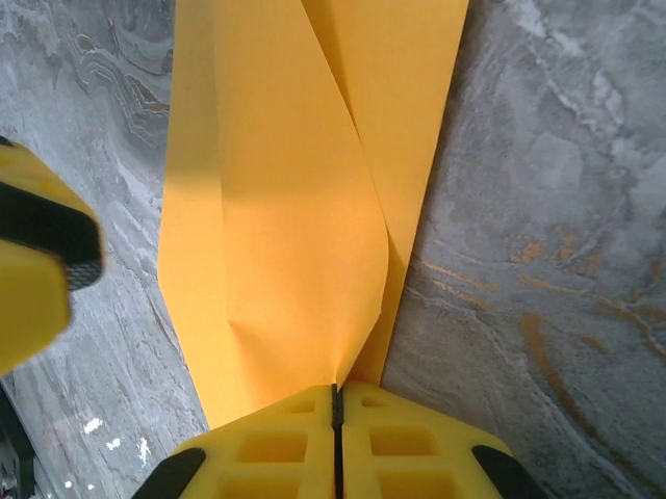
> what's the real distance the paper at (282,208) to the point at (216,45)
Answer in mm. Tell me briefly.
I'd say 48 mm.
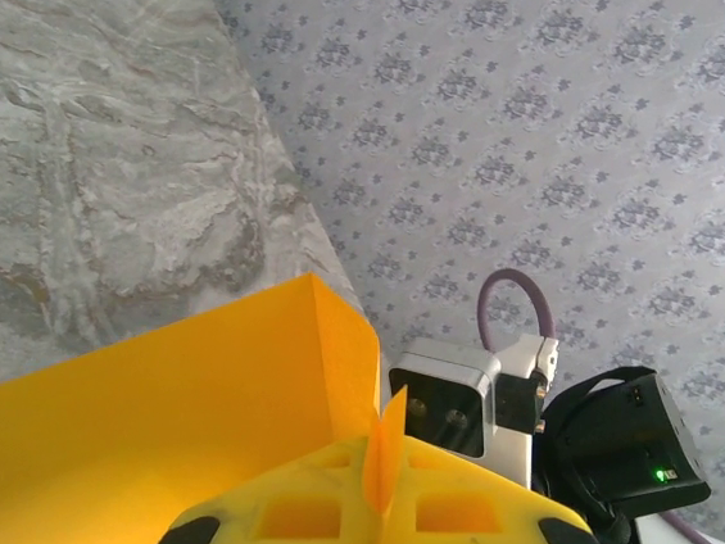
> what's the real distance the point at (454,208) to the point at (280,208)
Answer in mm. Tell me briefly.
I'd say 227 mm.
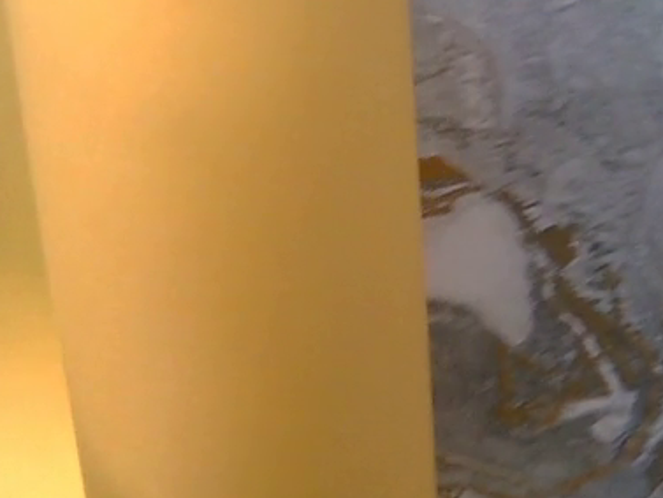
> what's the real distance the sheet at (224,280) to the point at (32,423)
Answer in mm. Tell me briefly.
I'd say 98 mm.
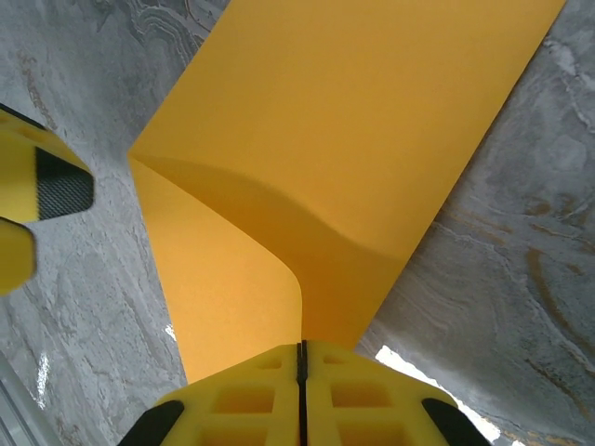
> what's the real distance the paper at (353,139) to the point at (124,237)
Answer in mm. Tell me briefly.
I'd say 136 mm.
